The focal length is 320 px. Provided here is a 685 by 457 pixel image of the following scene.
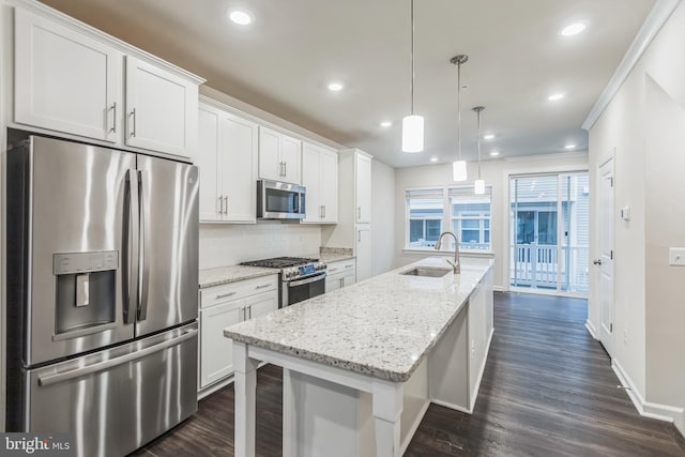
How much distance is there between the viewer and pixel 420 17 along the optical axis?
6.64ft

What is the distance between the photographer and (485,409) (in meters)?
2.36

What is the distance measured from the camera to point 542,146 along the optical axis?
5254 mm

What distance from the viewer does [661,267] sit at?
218 cm

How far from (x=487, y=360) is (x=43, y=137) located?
12.5 feet

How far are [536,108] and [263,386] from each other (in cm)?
406

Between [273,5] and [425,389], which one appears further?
[425,389]

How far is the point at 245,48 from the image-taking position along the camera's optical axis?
2.38 meters

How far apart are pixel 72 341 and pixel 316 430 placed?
132 centimetres

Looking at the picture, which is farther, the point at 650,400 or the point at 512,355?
the point at 512,355

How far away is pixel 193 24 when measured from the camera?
2.08 m

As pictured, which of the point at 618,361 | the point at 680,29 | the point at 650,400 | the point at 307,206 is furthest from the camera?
the point at 307,206

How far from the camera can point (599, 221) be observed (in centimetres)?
366

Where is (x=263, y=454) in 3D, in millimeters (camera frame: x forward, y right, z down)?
(1923, -479, 1374)

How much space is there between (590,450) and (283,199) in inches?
127

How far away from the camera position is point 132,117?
1.95m

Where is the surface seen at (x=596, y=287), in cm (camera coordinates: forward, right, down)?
(379, 305, 71)

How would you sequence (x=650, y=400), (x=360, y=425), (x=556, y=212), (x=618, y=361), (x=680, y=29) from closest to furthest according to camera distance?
(x=360, y=425) → (x=680, y=29) → (x=650, y=400) → (x=618, y=361) → (x=556, y=212)

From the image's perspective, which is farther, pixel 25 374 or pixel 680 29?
pixel 680 29

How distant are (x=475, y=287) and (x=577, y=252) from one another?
15.9 feet

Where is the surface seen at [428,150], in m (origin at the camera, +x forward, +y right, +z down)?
(5.57, 1.52, -1.38)

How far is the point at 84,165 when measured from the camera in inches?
65.1

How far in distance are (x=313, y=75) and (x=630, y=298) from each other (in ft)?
10.6
